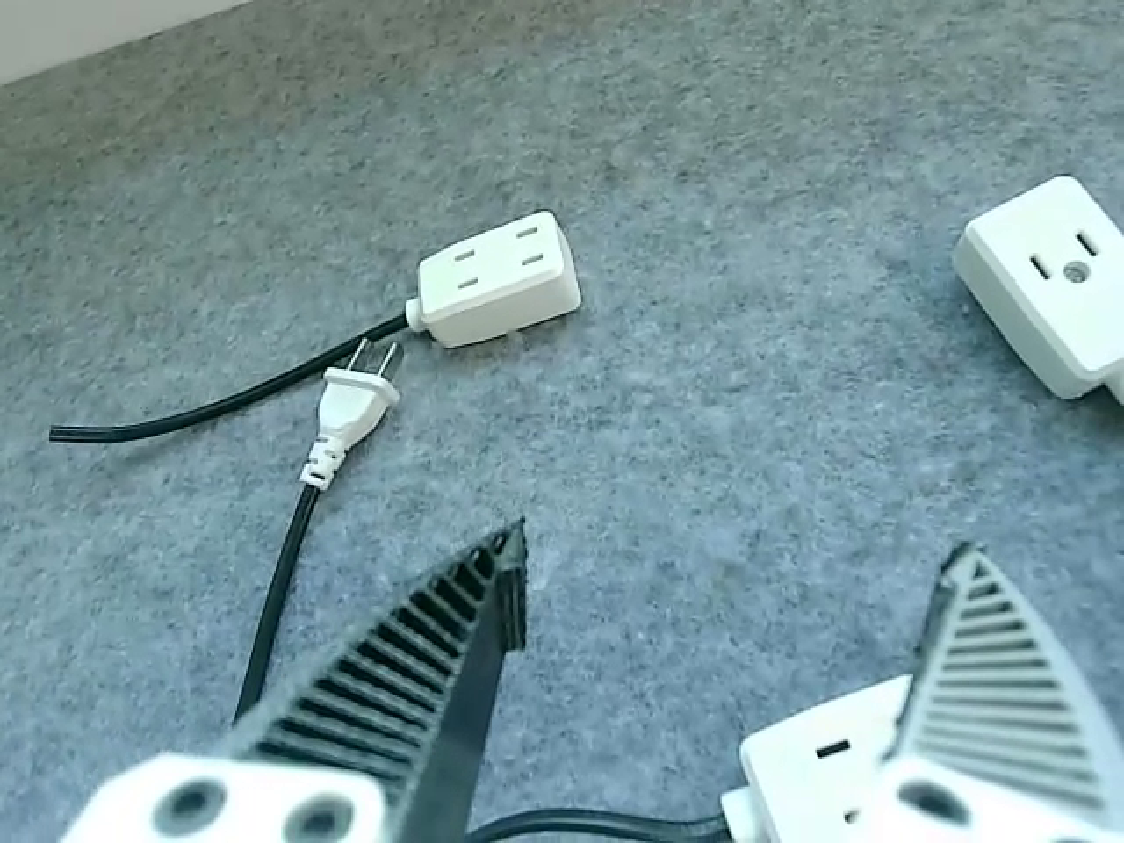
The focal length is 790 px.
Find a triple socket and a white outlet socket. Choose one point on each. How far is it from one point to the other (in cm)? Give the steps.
Triple socket: at (501, 283), depth ~ 23.6 cm
White outlet socket: at (824, 773), depth ~ 15.5 cm
Gap in the image plane ~ 13.0 cm
Depth gap = 23.6 - 15.5 = 8.1 cm
Straight-line distance = sqrt(gap in the image plane**2 + depth gap**2) = sqrt(13.0**2 + 8.1**2) = 15.3 cm
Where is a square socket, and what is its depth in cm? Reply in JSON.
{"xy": [1052, 283], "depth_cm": 18.8}
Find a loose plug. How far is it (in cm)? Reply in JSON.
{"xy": [353, 401], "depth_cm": 24.2}
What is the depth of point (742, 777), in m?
0.174
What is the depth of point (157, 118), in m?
0.369
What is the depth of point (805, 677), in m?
0.181
